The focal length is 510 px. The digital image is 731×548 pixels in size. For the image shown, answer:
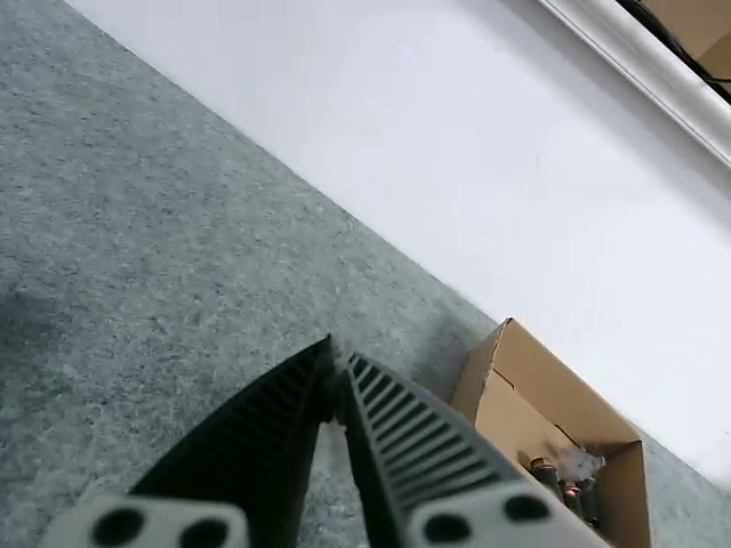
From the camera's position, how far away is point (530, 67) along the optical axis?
0.415 m

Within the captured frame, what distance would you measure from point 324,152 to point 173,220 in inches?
6.97

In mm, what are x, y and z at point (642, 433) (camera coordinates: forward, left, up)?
(558, -300, -172)

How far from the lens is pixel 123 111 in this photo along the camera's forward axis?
0.410 meters

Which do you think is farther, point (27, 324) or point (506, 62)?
point (506, 62)

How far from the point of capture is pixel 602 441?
1.483ft

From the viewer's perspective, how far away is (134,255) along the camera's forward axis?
320mm

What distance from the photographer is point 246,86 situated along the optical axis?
47.0 cm

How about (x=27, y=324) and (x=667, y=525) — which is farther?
(x=667, y=525)

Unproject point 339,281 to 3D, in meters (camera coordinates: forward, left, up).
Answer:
(0.423, 0.020, -0.006)

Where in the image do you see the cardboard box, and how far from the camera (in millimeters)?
(515, 388), 462 millimeters

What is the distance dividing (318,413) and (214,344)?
21.0 centimetres

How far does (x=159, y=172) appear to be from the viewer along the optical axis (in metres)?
0.385

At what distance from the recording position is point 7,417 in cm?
22.3

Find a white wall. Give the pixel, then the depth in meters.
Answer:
(457, 150), 0.460 meters

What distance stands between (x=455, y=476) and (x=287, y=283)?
0.308 m

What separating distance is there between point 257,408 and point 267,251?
0.983 ft

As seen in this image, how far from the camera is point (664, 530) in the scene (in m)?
0.455
